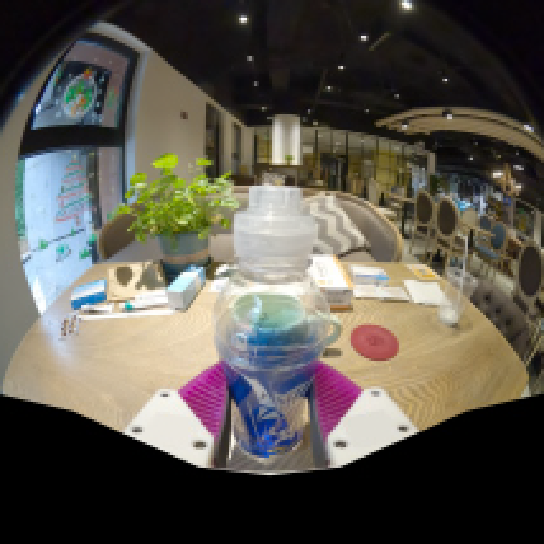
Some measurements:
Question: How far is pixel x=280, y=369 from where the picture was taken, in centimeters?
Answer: 9.3

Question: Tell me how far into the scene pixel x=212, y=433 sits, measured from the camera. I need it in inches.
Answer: 2.7

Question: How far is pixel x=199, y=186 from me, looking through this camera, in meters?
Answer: 0.445

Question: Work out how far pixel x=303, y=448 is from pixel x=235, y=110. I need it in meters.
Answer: 5.596

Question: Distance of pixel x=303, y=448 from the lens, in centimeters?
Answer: 17.9

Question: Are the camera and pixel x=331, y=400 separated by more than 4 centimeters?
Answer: yes

